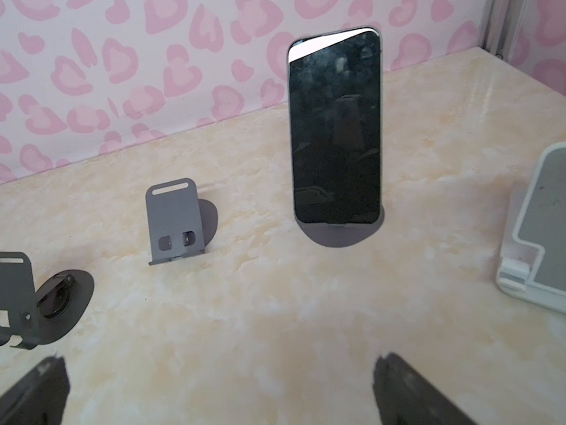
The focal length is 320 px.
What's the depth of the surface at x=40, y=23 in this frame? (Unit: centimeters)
39.6
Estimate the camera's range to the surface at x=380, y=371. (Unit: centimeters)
10.2
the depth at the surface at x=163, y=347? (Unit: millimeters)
278
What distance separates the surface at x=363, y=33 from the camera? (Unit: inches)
10.0
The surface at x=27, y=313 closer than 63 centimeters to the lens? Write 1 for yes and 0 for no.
1
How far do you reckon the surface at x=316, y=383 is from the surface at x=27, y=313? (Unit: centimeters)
26.6
